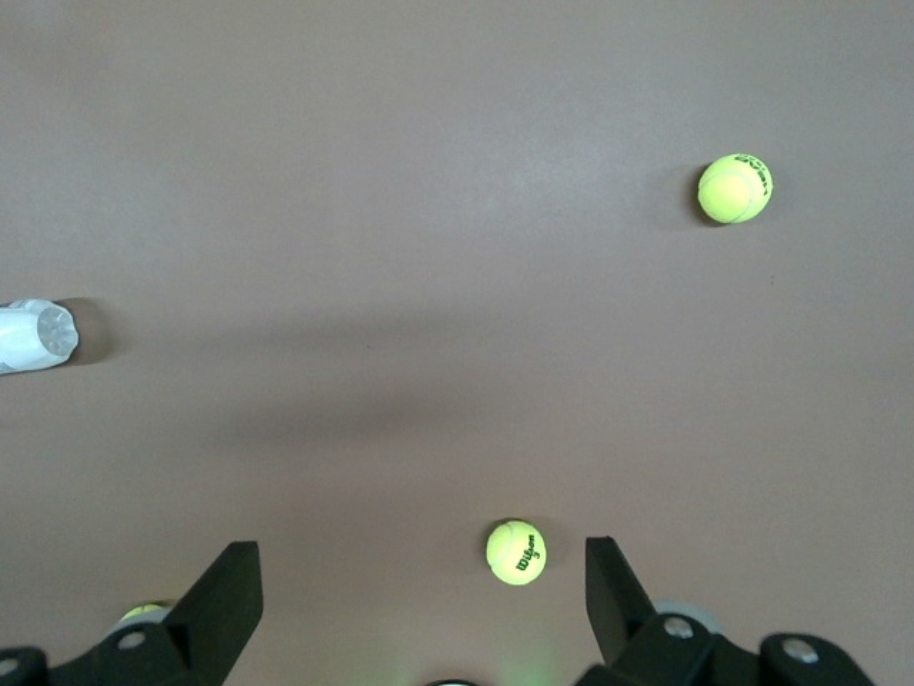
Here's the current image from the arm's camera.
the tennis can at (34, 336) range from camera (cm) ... 54.7
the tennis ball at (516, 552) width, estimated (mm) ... 70
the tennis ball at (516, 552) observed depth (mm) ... 612
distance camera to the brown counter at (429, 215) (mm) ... 594
